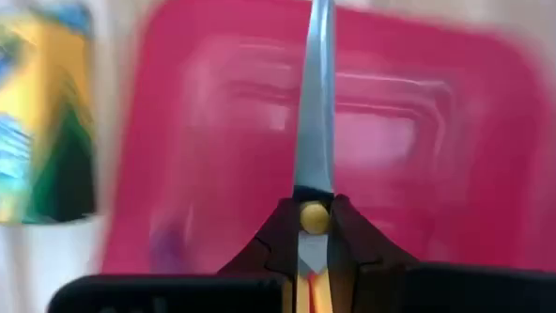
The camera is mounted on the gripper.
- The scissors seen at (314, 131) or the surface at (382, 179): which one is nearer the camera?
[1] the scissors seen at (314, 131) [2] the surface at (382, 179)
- [1] the scissors seen at (314, 131)
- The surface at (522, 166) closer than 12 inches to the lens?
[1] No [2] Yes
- [2] Yes
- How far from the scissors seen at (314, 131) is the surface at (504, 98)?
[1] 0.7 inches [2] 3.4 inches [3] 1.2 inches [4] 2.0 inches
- [2] 3.4 inches
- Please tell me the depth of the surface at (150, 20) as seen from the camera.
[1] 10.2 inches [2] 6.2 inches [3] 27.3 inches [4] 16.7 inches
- [2] 6.2 inches
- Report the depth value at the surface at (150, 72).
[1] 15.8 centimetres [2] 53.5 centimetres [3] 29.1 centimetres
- [1] 15.8 centimetres
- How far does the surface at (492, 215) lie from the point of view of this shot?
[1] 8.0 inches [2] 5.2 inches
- [2] 5.2 inches
